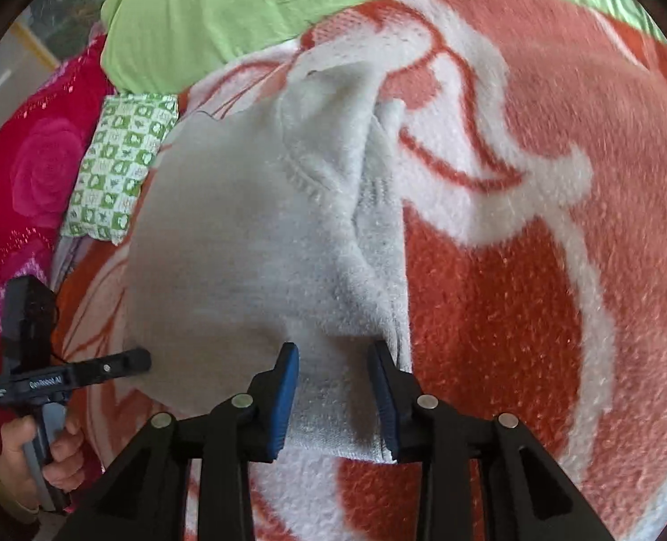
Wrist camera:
1. What's the 3D distance the point at [184, 79] to the point at [423, 174]?
563 mm
2. Measure the point at [508, 143] to the point at [307, 504], straight line.
284 mm
3. At what distance from the camera does the point at [423, 174] appear?
190 mm
4. Find the distance between the point at [184, 79] and the camera.
416 mm
5. What's the additional depth of the point at [175, 204] compared with the point at [279, 222]?
46 mm
6. Pick the nearer of the point at [422, 399] and the point at [307, 504].
The point at [422, 399]
7. Can you measure the point at [279, 222] to the point at [422, 399]?
114 mm
8. How far into the scene is the point at [508, 143], counting from the camera?
163 mm
